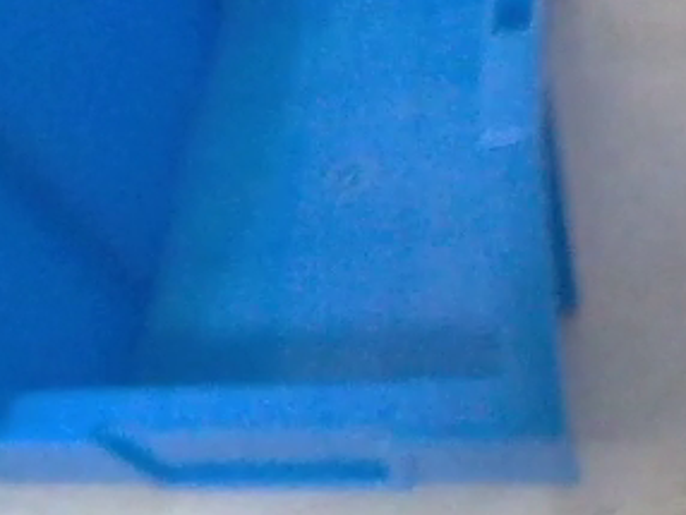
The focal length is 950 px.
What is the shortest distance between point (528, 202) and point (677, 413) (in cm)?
10.4

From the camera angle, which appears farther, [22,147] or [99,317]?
[99,317]

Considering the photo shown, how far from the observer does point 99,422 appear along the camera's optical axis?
22.8 centimetres

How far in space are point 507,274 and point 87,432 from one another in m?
0.11

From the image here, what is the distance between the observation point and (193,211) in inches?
12.73

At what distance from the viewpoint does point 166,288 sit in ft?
1.00

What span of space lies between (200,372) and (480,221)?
98 millimetres

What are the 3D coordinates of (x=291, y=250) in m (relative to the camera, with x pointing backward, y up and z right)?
(-0.306, 0.002, -0.016)

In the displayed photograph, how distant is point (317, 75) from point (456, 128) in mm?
61

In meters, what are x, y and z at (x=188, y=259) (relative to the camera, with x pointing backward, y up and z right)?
(-0.314, -0.001, -0.051)

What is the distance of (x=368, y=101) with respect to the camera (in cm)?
33.0

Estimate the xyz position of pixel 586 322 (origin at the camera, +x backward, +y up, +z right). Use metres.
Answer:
(-0.264, -0.018, 0.069)

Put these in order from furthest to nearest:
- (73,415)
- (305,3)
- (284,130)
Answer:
(305,3)
(284,130)
(73,415)

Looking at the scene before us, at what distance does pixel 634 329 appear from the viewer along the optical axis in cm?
25.9

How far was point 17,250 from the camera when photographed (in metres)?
0.24

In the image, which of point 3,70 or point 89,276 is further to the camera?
point 89,276

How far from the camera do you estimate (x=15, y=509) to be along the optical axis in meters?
0.29

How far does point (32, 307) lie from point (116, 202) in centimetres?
5.1

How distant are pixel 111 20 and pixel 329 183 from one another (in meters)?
0.09

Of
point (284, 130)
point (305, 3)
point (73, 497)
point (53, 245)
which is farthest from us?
point (305, 3)

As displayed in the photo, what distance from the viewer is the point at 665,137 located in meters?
0.29

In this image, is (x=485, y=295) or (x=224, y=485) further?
(x=485, y=295)

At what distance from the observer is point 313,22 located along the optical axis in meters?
0.36
